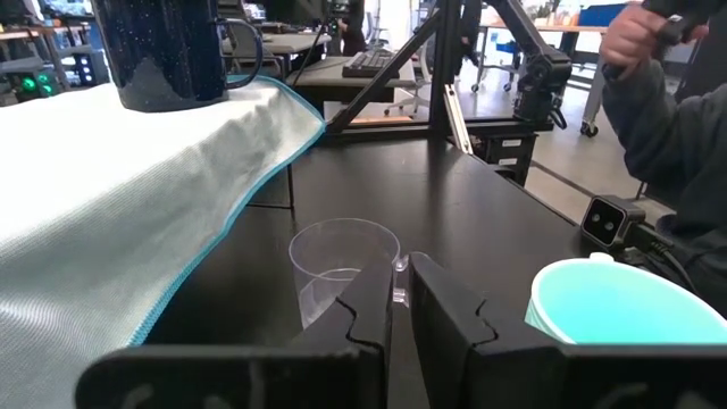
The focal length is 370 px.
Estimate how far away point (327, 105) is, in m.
1.11
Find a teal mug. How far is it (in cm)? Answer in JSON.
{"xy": [620, 318], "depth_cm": 21.3}
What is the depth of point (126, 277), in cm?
19.4
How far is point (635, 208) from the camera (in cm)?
37.8
